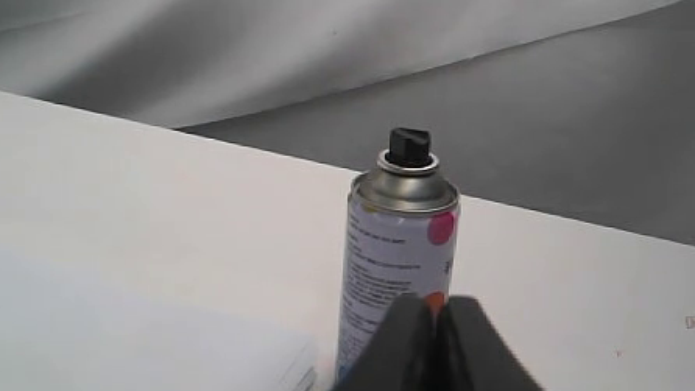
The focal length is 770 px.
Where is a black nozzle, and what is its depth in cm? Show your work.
Pixel: (409, 142)
Opposite edges: (388, 147), (429, 147)
Apparent size = 429 − 388 = 41 px
Real size ≈ 2.2 cm
Depth = focal length × real size ÷ apparent size = 770 × 2.2 ÷ 41 = 41.3 cm
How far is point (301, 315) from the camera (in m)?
0.519
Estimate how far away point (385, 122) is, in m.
1.044
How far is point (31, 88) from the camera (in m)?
1.142
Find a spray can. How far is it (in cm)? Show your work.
Pixel: (401, 204)
Opposite edges: (346, 251), (451, 259)
Apparent size = √((451 − 346)² + (259 − 251)²) = 105 px
Real size ≈ 5.6 cm
Depth = focal length × real size ÷ apparent size = 770 × 5.6 ÷ 105 = 41.1 cm
